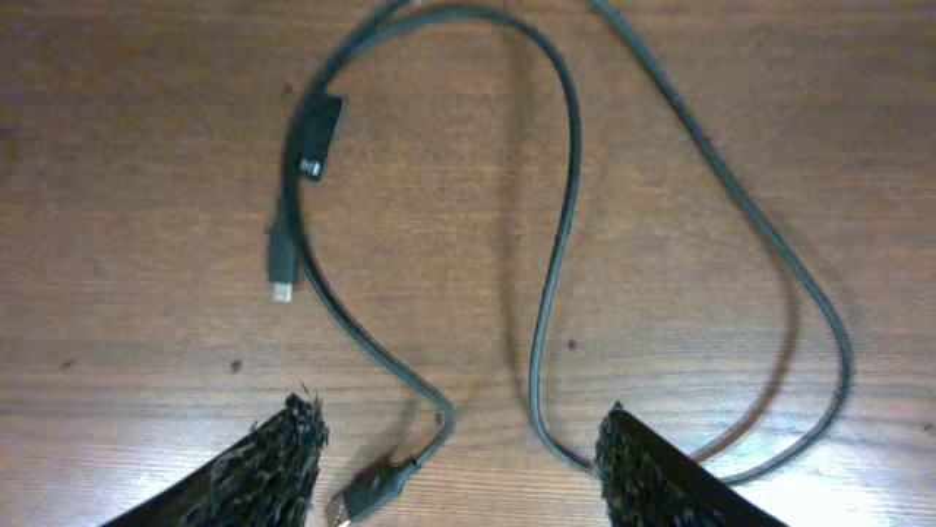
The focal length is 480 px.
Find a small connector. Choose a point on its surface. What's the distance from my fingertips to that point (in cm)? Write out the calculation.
Where the fingertips would meet: pixel (464, 432), depth ≈ 9.5 cm
Small connector: pixel (281, 256), depth ≈ 19.4 cm
Ahead = object depth - fingertip depth = 19.4 - 9.5 = 9.9 cm
Right of the fingertips ≈ -7.6 cm
Down from the fingertips ≈ -3.7 cm
Straight-line distance = √(ahead² + right² + down²) = √(9.9² + (-7.6)² + (-3.7)²) = 13.0 cm
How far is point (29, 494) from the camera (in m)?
0.210
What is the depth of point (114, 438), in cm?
20.6
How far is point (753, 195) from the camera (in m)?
0.183
